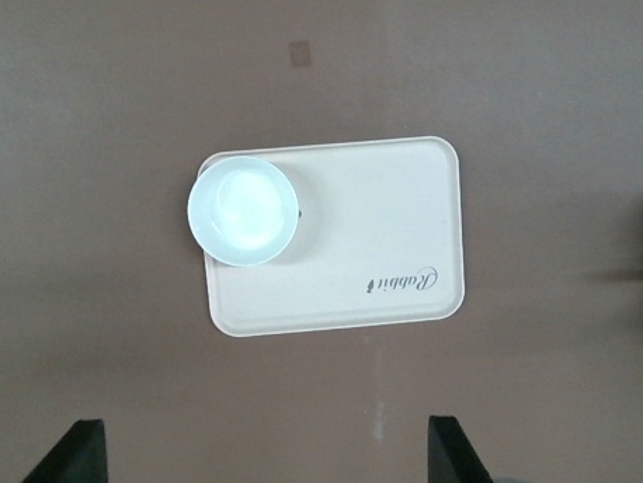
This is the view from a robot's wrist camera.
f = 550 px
<question>Is distance camera to point (295,458) smaller than 100 cm? Return a boolean.</question>
<answer>true</answer>
<question>How far are point (38,111) and point (310,271) from each other?</question>
<answer>36 cm</answer>
<question>Please estimate how far point (392,257) lies from point (295,458).</question>
<answer>28 cm</answer>
<question>How far back from the lens is point (98,157)?</question>
<answer>62 cm</answer>
<question>What's the z-distance of point (310,271) from the camera?</question>
<answer>65 cm</answer>
<question>What is the distance between the camera and point (45,157)?</question>
<answer>61 cm</answer>
<question>Report the depth value at point (392,257).</question>
<answer>66 cm</answer>
